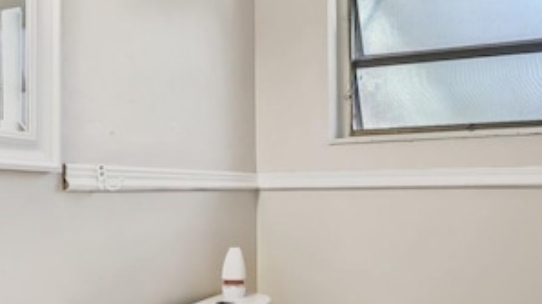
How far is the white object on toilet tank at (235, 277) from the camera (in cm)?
159.7
